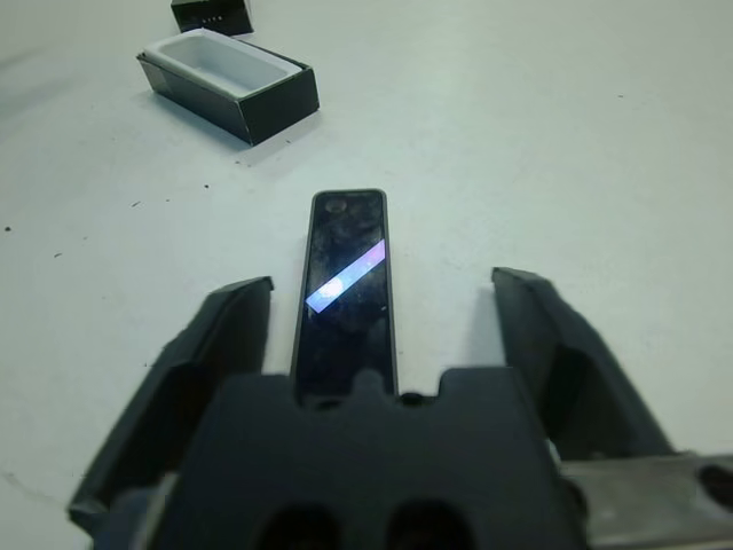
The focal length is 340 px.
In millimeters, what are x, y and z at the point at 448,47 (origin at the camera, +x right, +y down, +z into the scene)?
(51, -179, 246)

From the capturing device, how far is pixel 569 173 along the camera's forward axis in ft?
0.541

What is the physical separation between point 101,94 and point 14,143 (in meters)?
0.064

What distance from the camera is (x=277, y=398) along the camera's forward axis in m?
0.058

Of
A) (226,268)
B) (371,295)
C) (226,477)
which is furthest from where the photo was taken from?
(226,268)

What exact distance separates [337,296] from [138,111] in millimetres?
206

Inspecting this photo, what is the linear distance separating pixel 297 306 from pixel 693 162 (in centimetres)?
20.7

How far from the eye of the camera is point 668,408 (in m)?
0.104

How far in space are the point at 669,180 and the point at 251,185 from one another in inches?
7.96

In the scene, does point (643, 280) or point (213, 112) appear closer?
point (643, 280)

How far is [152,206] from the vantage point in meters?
0.163

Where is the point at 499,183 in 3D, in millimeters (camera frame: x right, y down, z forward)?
(58, -53, 163)

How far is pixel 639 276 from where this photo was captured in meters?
0.131

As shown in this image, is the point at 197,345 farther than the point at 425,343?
No

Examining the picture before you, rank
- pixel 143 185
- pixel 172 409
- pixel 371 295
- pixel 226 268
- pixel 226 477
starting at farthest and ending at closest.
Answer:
pixel 143 185
pixel 226 268
pixel 371 295
pixel 172 409
pixel 226 477

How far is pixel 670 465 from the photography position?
47mm

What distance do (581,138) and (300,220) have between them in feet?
0.506

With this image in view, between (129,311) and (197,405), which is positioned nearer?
(197,405)

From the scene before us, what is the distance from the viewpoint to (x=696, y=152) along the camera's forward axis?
0.563 feet

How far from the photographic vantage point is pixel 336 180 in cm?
16.8

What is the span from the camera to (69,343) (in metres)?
0.124

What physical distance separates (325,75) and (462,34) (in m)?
0.114

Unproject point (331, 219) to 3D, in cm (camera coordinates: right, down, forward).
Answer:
(-1.9, -3.0, 13.8)
